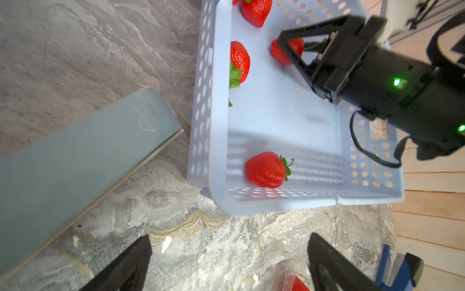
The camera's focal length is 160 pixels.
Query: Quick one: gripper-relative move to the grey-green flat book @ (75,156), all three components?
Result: The move is 7.1 cm to the left, 5.1 cm up and 0.4 cm forward.
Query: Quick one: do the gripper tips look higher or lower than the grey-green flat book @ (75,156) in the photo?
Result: The gripper tips are lower in the photo.
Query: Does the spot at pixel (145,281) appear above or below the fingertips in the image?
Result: In the image, the spot at pixel (145,281) is below the fingertips.
